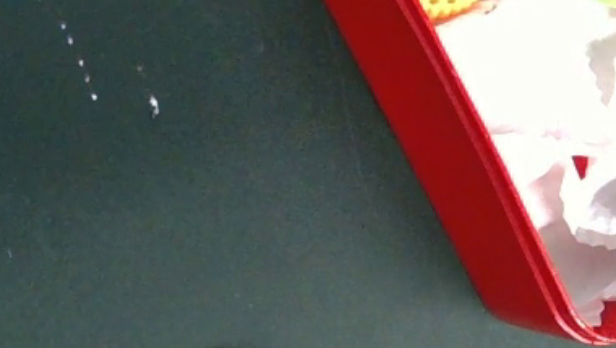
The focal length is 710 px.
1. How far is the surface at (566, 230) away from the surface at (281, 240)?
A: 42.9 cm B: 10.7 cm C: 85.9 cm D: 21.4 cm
B
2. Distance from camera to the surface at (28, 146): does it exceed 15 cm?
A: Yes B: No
A
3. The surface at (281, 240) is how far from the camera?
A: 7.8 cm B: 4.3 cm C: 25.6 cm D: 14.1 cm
C
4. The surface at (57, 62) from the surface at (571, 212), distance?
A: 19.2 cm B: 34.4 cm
A
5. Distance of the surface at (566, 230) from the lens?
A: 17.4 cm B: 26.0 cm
B
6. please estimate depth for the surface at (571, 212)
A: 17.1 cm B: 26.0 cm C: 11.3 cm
B
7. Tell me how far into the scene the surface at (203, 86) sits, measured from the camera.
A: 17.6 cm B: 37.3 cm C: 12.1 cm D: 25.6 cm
D
